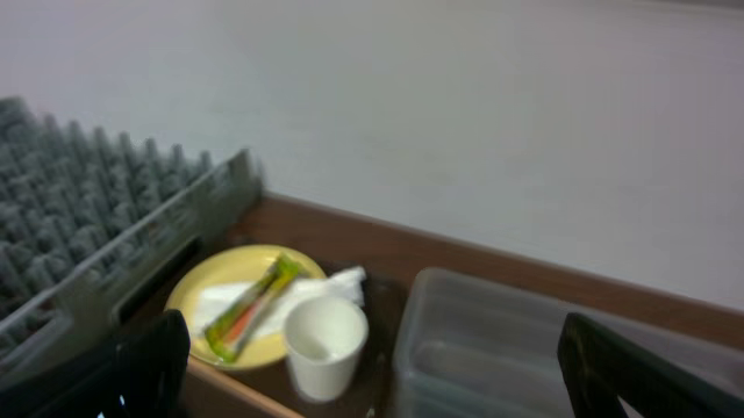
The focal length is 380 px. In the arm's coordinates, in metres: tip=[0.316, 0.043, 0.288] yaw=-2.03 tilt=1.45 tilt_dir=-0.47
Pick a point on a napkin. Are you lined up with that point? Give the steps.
Napkin: at (342, 285)
Where the gripper would land if it went straight down: below the picture
Gap right in the picture ≈ -0.021 m
Gap up in the picture ≈ 0.286 m
Picture right, in the arm's axes = (cos(yaw), sin(yaw)) = (cos(-2.03), sin(-2.03)) = (-0.443, -0.896)
Picture up, in the arm's axes = (-sin(yaw), cos(yaw)) = (0.896, -0.443)
Move = gap right × picture right + gap up × picture up = -0.021 × (-0.443, -0.896) + 0.286 × (0.896, -0.443) = (0.266, -0.108) m
Goal = tip + move = (0.316, 0.043) + (0.266, -0.108) = (0.582, -0.065) m
Distance to move = √(0.266² + (-0.108)²) = 0.287 m
Lined up (within 0.02 m)? 0.287 ≥ 0.02, so no
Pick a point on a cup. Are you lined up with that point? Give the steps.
Cup: at (327, 329)
Where the gripper would land if it went straight down: below the picture
Gap right in the picture ≈ -0.031 m
Gap up in the picture ≈ 0.203 m
Picture right, in the arm's axes = (cos(yaw), sin(yaw)) = (cos(-2.03), sin(-2.03)) = (-0.443, -0.896)
Picture up, in the arm's axes = (-sin(yaw), cos(yaw)) = (0.896, -0.443)
Move = gap right × picture right + gap up × picture up = -0.031 × (-0.443, -0.896) + 0.203 × (0.896, -0.443) = (0.196, -0.062) m
Goal = tip + move = (0.316, 0.043) + (0.196, -0.062) = (0.512, -0.019) m
Distance to move = √(0.196² + (-0.062)²) = 0.206 m
Lined up (within 0.02 m)? 0.206 ≥ 0.02, so no
